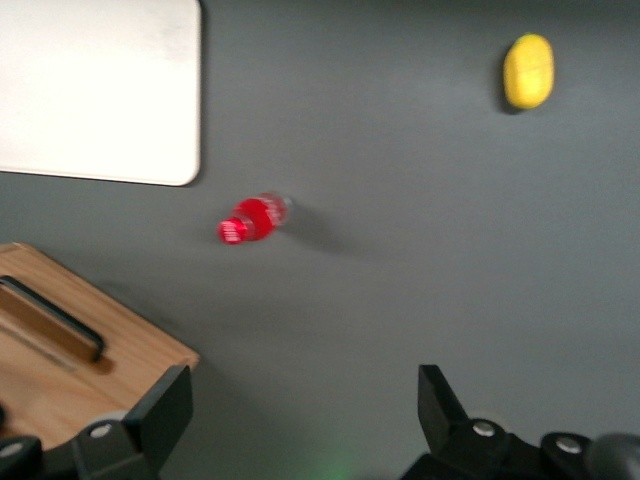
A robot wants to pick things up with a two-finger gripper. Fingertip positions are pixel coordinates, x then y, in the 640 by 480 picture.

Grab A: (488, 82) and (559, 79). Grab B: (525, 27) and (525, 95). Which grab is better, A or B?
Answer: A

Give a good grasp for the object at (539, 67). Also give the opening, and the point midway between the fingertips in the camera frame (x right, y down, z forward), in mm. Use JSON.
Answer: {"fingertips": [[489, 74], [560, 74]], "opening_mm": 86, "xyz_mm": [249, -208, 476]}

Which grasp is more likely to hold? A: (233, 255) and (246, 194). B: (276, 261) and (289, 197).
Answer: A

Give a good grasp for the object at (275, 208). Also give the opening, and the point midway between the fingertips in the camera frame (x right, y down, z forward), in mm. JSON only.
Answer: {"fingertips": [[220, 199], [274, 243]], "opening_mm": 75, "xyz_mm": [-84, -21, 420]}

